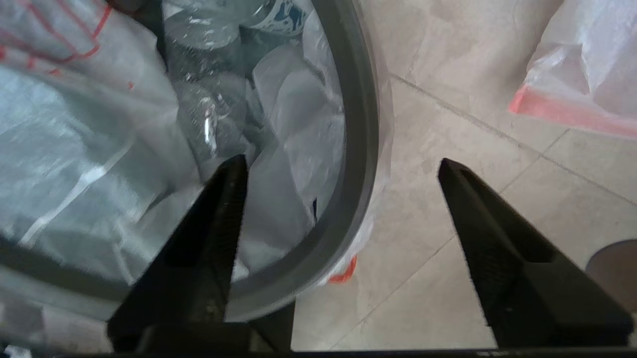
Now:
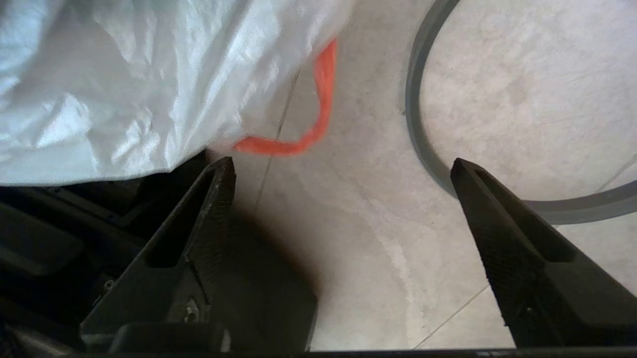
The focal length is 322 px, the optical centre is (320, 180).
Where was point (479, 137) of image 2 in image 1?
[405, 188]
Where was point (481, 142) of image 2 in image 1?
[406, 191]
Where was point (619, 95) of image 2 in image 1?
[479, 170]
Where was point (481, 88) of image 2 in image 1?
[406, 162]
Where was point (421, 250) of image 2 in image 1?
[368, 255]
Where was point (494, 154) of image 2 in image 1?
[414, 198]
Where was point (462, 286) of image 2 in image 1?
[394, 277]
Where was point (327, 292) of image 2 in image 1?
[300, 286]
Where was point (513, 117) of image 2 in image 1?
[424, 178]
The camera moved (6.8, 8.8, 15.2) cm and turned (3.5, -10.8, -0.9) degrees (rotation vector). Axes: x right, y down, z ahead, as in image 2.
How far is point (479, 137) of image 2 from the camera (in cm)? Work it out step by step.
In image 1: (405, 188)
Lens distortion: small
Corrected for the turn = (405, 188) rotated by (-3.5, 10.8, 0.9) degrees = (474, 211)
Shift in y = 211 - 137 = 74 px
Pixels from centre = 211 - 180 = 31 px
Depth = (focal length * move down - pixels from centre * move ahead) / shift = (322 * 8.8 - 31 * 15.2) / 74 = (2833.6 - 471.2) / 74 = 2362.4 / 74 = 31.9 cm
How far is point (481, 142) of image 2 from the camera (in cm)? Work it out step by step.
In image 1: (406, 191)
Lens distortion: small
Corrected for the turn = (406, 191) rotated by (-3.5, 10.8, 0.9) degrees = (476, 214)
Shift in y = 214 - 142 = 72 px
Pixels from centre = 214 - 180 = 34 px
Depth = (focal length * move down - pixels from centre * move ahead) / shift = (322 * 8.8 - 34 * 15.2) / 72 = (2833.6 - 516.8) / 72 = 2316.8 / 72 = 32.2 cm
